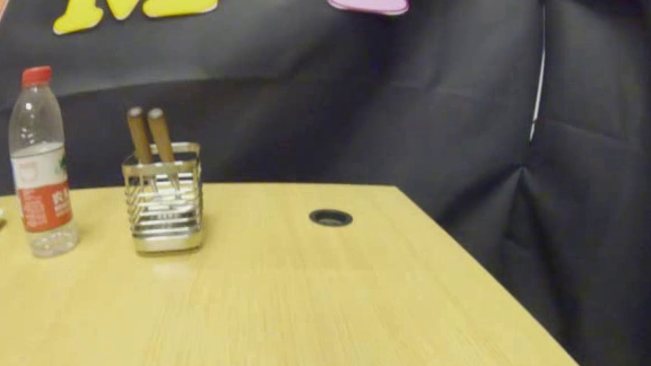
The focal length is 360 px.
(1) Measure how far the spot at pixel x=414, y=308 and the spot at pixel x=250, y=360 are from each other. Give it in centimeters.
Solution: Roughly 15.0 cm.
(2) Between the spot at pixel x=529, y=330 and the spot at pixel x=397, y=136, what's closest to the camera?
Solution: Should be the spot at pixel x=529, y=330.
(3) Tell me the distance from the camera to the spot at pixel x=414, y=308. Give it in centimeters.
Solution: Roughly 28.7 cm.
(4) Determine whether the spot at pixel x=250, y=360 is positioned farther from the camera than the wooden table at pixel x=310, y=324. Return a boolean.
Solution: False
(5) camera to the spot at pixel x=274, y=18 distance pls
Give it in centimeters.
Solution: Estimated at 66.1 cm.
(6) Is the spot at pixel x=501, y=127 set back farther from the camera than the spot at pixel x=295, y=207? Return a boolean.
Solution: True
